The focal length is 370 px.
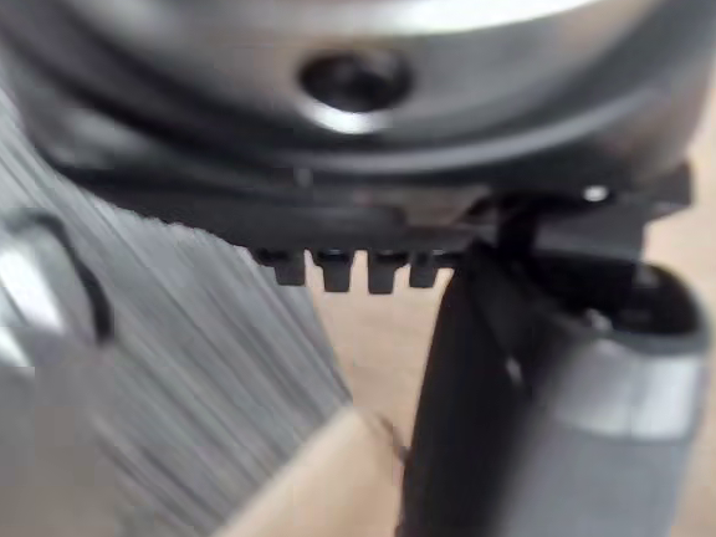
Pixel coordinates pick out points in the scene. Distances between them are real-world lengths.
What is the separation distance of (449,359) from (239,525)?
2.316 ft

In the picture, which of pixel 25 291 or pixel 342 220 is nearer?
pixel 342 220

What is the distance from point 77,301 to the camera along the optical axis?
477mm

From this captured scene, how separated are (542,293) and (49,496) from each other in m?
0.68

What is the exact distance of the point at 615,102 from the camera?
4.3 centimetres

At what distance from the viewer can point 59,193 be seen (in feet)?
1.51

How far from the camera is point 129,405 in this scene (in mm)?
517

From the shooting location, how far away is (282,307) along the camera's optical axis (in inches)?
23.77

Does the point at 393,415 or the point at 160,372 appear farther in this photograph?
the point at 393,415

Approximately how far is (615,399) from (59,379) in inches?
24.11

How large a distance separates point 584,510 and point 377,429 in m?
0.69

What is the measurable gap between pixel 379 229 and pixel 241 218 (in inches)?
0.92

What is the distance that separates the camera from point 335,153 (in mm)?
48

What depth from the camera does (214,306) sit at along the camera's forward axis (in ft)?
1.82

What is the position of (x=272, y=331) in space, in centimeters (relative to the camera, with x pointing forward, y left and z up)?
(60.1, 13.8, -10.3)

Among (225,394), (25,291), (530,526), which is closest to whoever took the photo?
(530,526)

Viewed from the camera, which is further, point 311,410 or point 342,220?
point 311,410

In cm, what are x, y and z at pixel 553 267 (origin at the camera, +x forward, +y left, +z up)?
(5.1, -2.7, 0.0)

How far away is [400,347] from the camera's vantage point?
0.55m

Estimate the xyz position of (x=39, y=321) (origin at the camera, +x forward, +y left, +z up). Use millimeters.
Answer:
(461, 388, -65)

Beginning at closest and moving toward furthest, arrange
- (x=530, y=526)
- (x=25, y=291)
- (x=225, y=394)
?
(x=530, y=526), (x=25, y=291), (x=225, y=394)

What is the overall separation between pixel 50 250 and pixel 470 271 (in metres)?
0.56

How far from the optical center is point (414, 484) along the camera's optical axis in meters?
0.07
